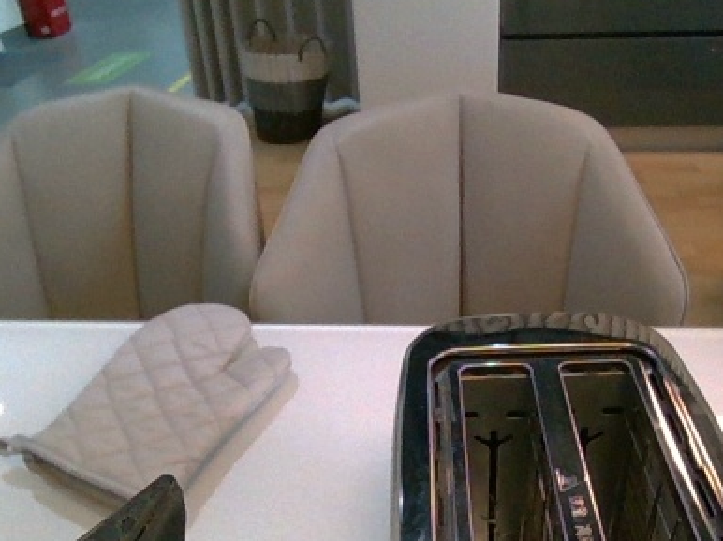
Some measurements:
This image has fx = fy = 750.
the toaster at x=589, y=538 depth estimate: 11.1 in.
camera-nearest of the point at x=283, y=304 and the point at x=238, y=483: The point at x=238, y=483.
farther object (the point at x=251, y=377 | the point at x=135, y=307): The point at x=135, y=307.
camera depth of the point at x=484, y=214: 35.7 in.
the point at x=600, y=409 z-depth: 15.3 in.
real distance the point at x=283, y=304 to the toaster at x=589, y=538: 23.3 in.
